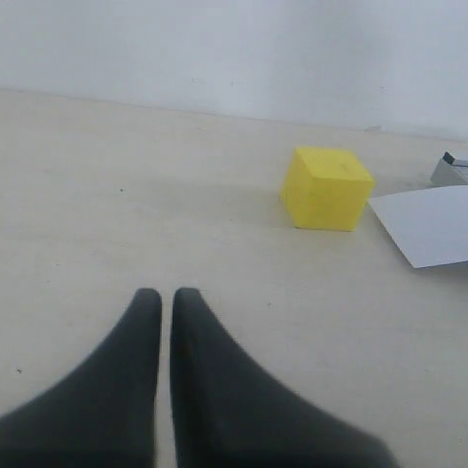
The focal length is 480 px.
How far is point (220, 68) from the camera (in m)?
0.661
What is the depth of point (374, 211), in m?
0.517
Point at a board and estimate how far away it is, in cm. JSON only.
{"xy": [463, 169], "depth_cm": 56.0}
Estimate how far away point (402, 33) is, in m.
0.638
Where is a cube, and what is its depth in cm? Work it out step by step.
Position in the image: (327, 188)
Edge pixels: (283, 185), (371, 192)
Span in the image = sqrt((371 - 283)**2 + (192 - 185)**2) = 88 px
Real span ~ 8.8 cm
Depth = focal length * real span / span in the image = 480 * 8.8 / 88 = 48.0 cm
